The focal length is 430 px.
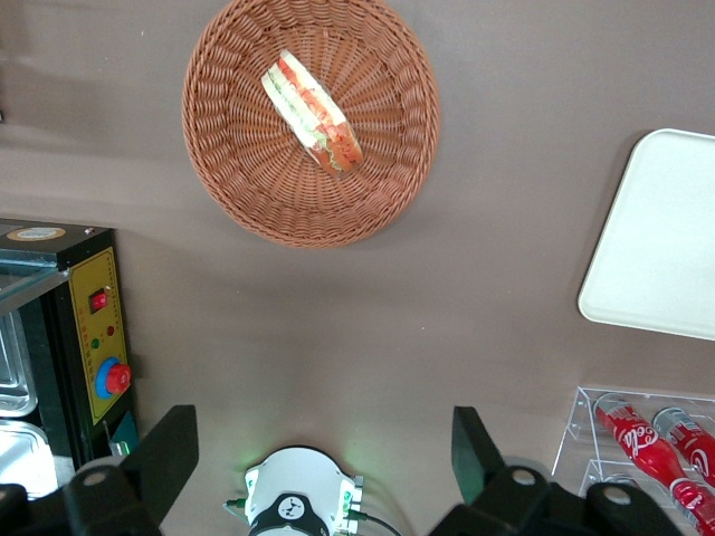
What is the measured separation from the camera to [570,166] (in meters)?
0.551

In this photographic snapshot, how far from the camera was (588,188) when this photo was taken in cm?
56.0

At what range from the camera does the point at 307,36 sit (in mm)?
501

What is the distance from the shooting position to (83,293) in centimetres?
54.0

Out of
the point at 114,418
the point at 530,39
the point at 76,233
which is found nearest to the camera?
the point at 530,39

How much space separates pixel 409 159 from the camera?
0.525 metres

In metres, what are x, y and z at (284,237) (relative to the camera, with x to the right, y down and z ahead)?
(-0.094, -0.045, 0.535)

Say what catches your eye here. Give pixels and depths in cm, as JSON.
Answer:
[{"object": "basket", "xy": [223, 189], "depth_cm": 52.8}, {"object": "sandwich", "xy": [312, 111], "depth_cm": 43.9}]

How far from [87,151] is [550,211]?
2.014 feet

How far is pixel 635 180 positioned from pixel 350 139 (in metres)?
0.379

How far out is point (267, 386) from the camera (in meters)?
0.685

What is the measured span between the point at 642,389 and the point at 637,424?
85mm

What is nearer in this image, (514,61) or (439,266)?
(514,61)

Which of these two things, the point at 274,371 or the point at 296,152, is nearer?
the point at 296,152

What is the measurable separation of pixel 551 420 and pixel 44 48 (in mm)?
872

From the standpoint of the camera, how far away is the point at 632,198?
561 millimetres

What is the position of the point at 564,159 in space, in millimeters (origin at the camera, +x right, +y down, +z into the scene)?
(260, -146, 548)

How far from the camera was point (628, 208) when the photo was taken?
0.566 metres
